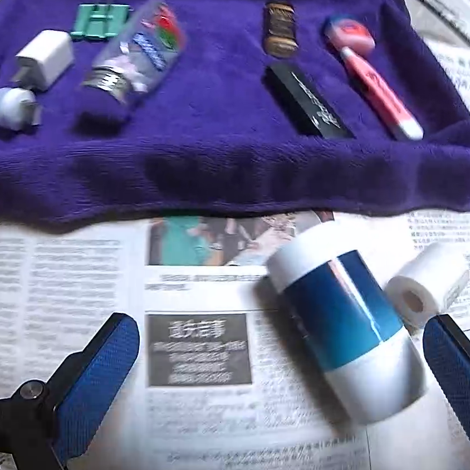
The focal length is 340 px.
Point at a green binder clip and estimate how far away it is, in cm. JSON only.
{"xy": [99, 20], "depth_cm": 18.7}
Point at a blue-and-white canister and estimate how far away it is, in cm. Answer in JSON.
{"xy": [346, 322], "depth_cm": 11.1}
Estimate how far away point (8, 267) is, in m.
0.120
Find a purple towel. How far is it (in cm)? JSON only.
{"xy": [202, 145], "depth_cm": 12.7}
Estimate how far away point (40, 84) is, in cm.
15.9
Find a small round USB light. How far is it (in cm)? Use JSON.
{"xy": [8, 106], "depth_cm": 13.3}
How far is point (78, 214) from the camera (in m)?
0.129
